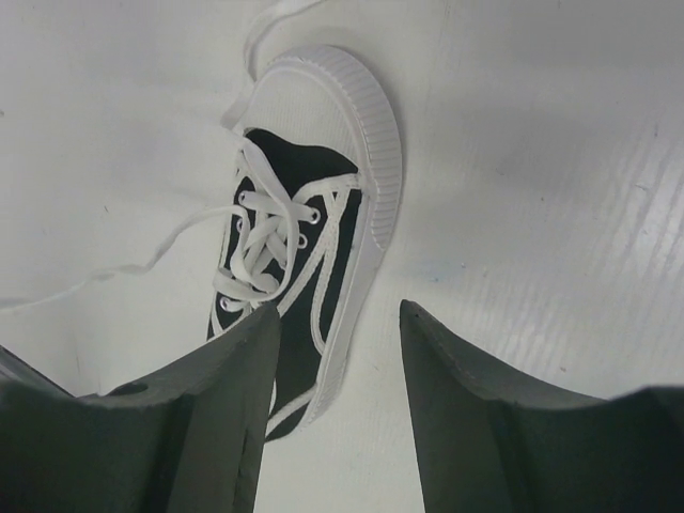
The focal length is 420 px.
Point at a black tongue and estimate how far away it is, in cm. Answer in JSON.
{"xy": [297, 166], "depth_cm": 22.3}
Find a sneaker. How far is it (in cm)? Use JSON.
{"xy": [316, 192], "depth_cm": 21.7}
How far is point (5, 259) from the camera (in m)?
0.524
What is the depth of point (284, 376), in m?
0.244
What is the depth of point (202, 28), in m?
0.279
